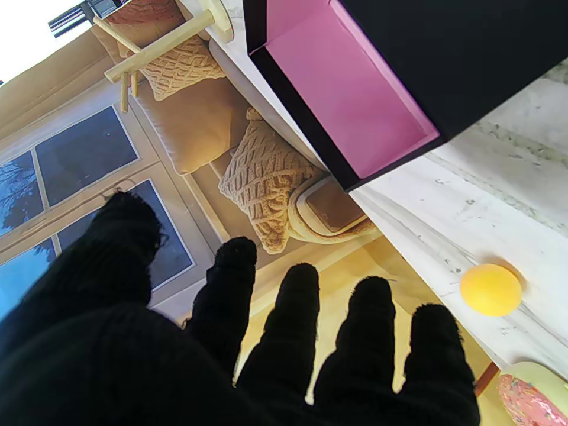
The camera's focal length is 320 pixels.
### How much distance separates the camera from the ping pong ball at column 491, row 289?
26.0 cm

### Checking: how far is the spot at pixel column 254, row 135 from my camera right now?
67.2 cm

### Find the distance between the spot at pixel column 334, row 61 and the camera.
24.1 cm

### Need depth of the spot at pixel column 400, row 202 from the camera.
35.7 cm

### Which one is farther, camera-wise: the spot at pixel column 353, row 30 or the spot at pixel column 555, row 63?
The spot at pixel column 353, row 30

